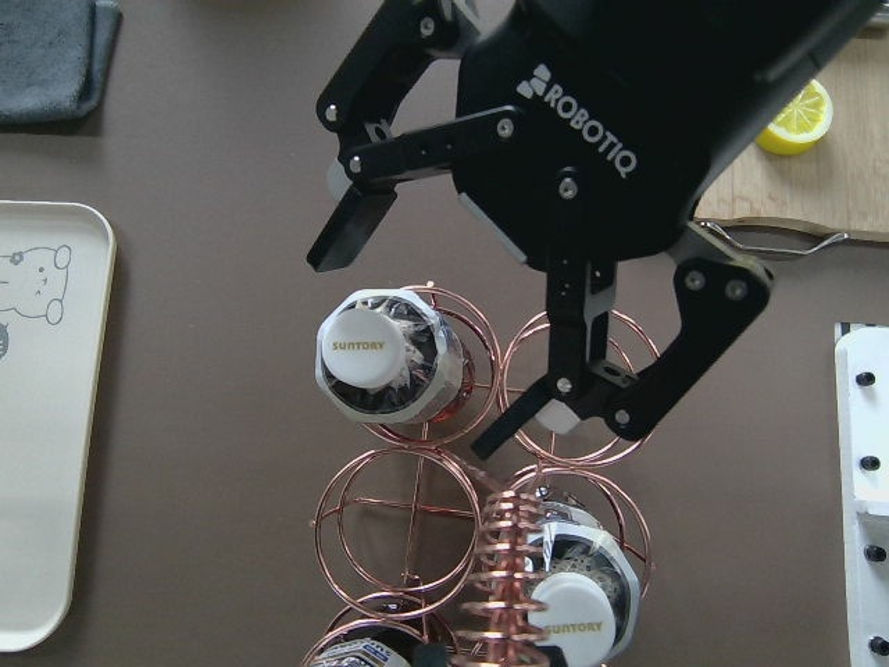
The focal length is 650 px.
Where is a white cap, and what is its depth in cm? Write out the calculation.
Location: (363, 343)
Endpoints: (321, 348), (404, 348)
Apparent size = 404 − 321 = 83 px
Actual size ≈ 3.2 cm
Depth = focal length × actual size / apparent size = 650 × 3.2 / 83 = 25.1 cm
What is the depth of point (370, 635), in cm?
34.8
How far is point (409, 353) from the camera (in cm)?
26.8
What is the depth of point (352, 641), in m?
0.331
